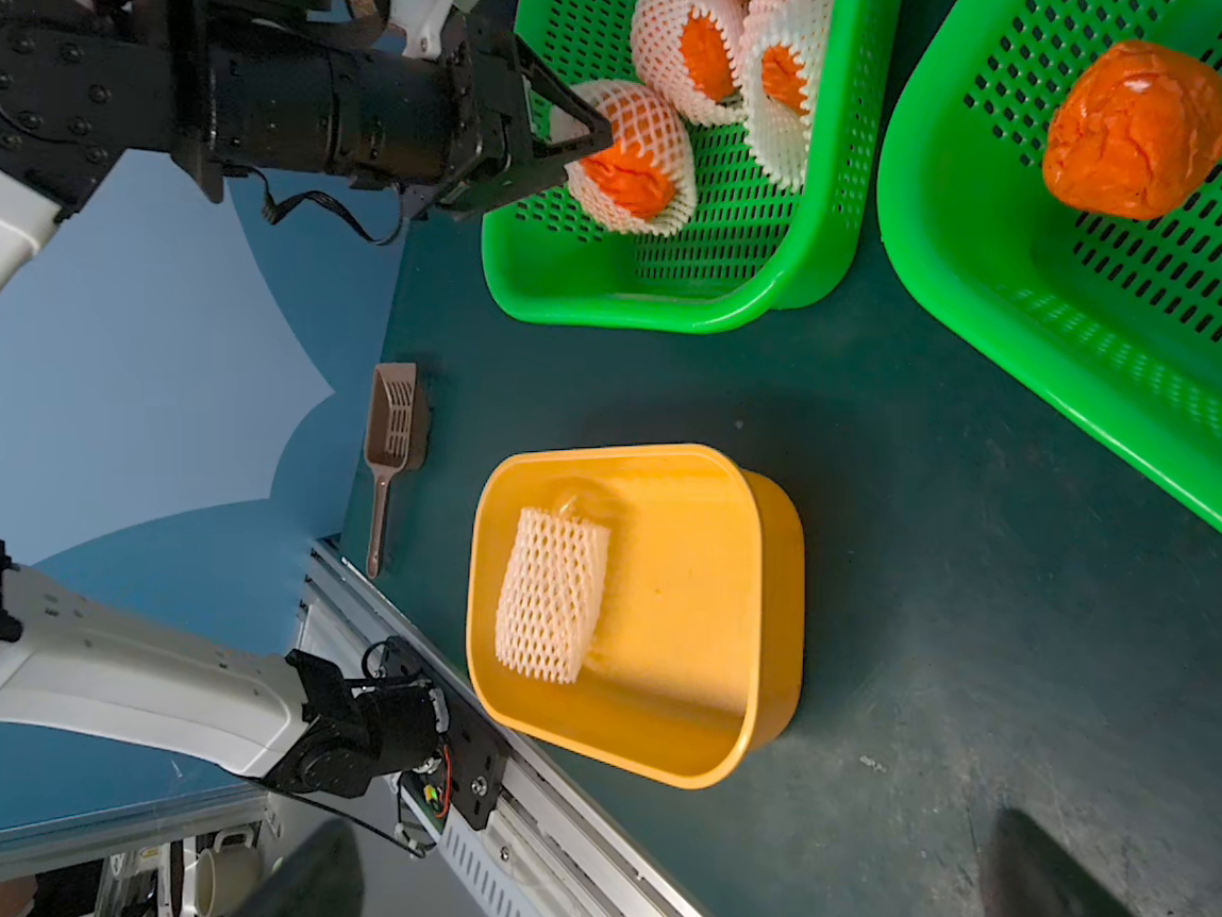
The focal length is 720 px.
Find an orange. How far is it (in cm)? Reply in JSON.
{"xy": [1147, 120], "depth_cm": 25.7}
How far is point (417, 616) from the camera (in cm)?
67.9
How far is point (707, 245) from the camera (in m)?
0.471
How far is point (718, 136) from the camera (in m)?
0.477
